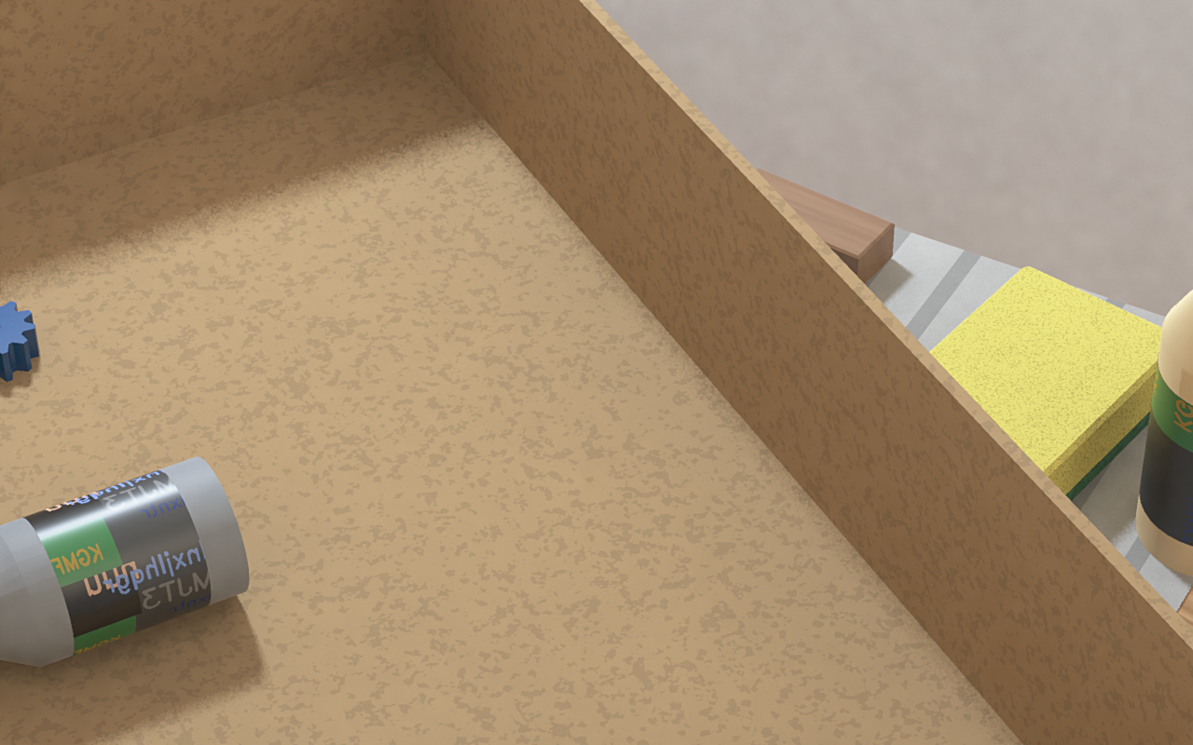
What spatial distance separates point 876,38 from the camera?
173.5 cm

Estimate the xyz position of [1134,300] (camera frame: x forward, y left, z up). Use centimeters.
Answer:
(170.5, -28.7, 3.8)

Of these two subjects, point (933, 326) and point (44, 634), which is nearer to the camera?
point (44, 634)

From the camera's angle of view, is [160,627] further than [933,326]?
No

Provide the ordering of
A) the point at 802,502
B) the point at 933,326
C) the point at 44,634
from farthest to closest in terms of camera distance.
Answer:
1. the point at 933,326
2. the point at 802,502
3. the point at 44,634

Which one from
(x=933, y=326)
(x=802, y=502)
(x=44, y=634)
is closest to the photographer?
(x=44, y=634)

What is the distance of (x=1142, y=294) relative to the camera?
5.573 ft

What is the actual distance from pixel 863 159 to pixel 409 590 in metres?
0.682

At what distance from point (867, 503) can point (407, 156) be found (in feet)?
1.014

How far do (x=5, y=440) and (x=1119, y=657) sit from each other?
0.454 m

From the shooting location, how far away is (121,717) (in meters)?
1.131

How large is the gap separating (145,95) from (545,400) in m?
0.247

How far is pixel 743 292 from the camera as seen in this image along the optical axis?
1209mm

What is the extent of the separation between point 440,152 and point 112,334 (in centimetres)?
17.6

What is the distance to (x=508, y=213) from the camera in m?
1.347

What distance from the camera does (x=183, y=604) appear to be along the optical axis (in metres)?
1.145

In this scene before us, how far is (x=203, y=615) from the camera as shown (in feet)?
3.836

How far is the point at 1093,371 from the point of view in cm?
122.5

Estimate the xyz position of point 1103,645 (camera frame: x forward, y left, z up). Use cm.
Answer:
(104.1, -16.5, -8.9)

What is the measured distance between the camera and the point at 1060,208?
1707 millimetres

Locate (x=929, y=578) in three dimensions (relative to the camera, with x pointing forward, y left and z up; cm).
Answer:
(114.3, -11.9, -7.4)

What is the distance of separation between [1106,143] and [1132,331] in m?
0.434
